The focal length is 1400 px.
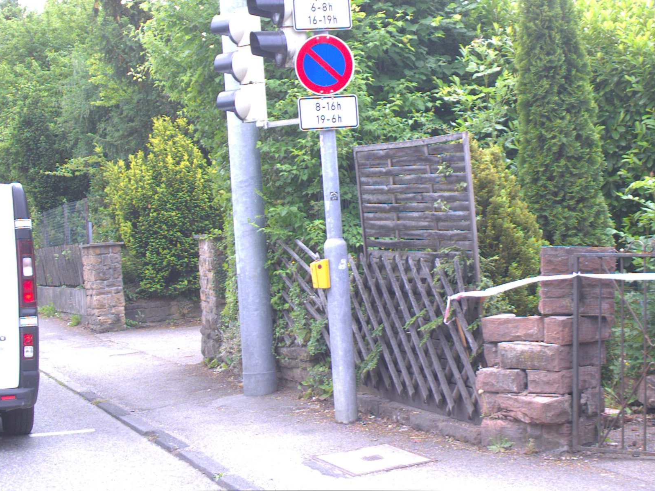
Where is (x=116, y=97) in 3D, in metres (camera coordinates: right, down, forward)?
(-3.74, -2.59, 24.73)

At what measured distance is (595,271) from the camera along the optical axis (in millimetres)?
7986

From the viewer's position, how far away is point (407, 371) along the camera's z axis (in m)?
9.68

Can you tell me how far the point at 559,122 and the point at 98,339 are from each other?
1073 cm

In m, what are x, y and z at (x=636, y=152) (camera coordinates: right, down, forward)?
(2.71, -0.81, 12.31)

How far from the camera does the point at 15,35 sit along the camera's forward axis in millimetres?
30497

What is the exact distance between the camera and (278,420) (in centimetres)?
1033

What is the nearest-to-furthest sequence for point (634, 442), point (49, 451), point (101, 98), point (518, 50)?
point (634, 442) → point (49, 451) → point (518, 50) → point (101, 98)

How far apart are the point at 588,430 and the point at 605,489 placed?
69cm

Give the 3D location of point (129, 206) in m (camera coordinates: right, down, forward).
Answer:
(-2.98, -0.58, 21.15)

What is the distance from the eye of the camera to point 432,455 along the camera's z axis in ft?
27.8

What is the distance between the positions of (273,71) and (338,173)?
129 centimetres

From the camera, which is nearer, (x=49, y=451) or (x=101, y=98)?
(x=49, y=451)

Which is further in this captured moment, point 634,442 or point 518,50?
point 518,50

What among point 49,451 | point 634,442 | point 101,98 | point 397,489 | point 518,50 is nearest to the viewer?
point 397,489

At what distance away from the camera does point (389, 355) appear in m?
9.76

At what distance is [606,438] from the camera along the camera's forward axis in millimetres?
8004

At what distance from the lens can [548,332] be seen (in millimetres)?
8051

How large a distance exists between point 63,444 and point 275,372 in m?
1.89

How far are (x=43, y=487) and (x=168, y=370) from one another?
5.83m

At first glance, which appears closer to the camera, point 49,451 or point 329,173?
point 49,451

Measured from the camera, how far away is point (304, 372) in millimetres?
11223

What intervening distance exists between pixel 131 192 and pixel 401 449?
12.9 metres
